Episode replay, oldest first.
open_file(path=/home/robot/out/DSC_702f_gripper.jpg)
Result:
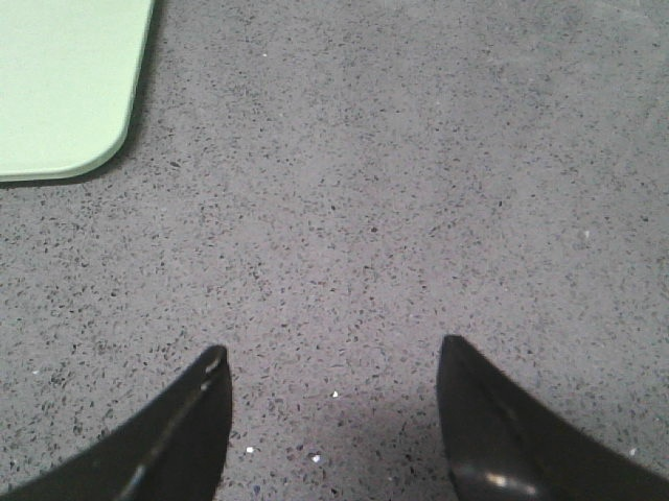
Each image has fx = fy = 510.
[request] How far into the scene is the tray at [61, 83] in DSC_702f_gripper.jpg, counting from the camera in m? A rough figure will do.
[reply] 0.34
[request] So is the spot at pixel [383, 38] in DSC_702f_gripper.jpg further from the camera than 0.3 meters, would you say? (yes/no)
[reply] yes
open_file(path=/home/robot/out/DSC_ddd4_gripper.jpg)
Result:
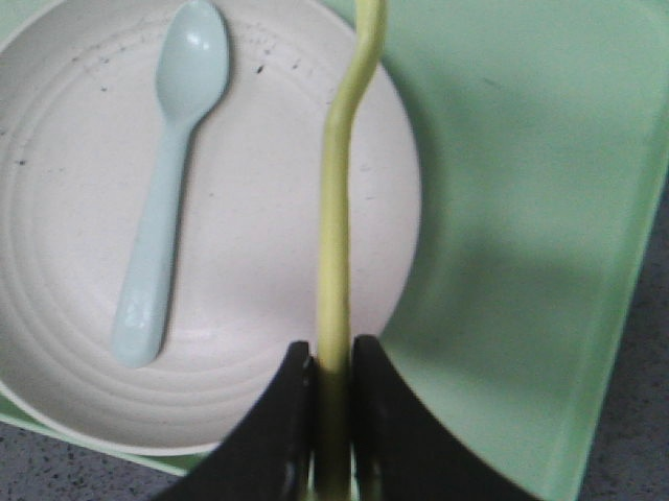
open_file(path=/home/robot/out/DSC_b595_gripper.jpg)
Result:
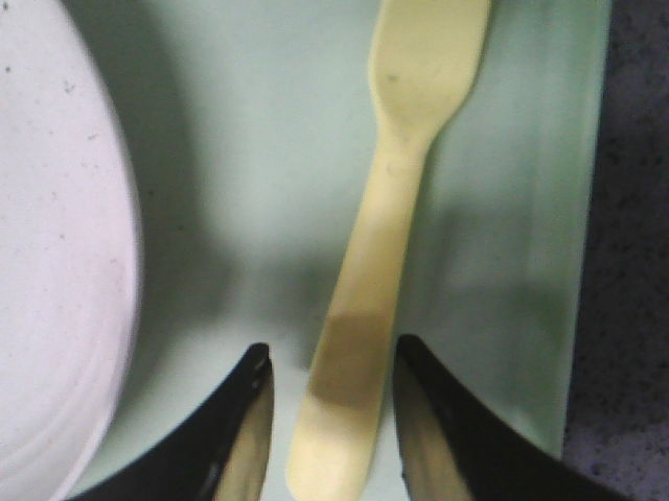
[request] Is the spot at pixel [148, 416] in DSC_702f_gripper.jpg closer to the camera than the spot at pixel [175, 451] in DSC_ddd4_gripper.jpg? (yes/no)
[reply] yes
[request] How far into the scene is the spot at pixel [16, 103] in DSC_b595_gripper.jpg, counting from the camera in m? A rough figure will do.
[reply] 0.14
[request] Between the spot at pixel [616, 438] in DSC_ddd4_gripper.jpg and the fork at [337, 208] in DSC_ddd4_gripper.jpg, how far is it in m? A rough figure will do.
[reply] 0.20
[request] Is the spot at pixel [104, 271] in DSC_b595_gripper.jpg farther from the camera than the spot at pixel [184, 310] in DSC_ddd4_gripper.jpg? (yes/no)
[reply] no
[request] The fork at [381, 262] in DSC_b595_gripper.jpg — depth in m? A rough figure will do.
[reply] 0.13
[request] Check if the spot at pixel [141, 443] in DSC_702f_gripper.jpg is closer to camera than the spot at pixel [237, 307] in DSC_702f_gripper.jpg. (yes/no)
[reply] yes
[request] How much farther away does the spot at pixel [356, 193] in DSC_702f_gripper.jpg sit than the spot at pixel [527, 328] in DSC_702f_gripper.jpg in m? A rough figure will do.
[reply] 0.05
